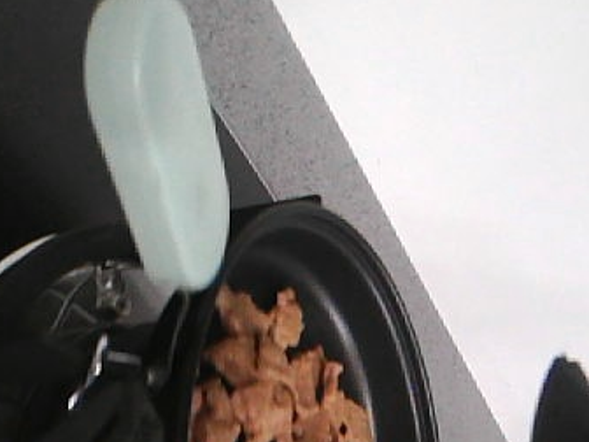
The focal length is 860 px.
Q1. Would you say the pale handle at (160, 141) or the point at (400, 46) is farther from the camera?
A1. The point at (400, 46).

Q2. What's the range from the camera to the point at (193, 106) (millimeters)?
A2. 175 mm.

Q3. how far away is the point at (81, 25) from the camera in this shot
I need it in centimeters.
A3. 32.3 cm.

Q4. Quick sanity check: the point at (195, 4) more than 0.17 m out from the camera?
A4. Yes.

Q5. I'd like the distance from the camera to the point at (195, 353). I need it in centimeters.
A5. 20.6 cm.

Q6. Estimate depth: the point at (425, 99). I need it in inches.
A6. 19.0 in.

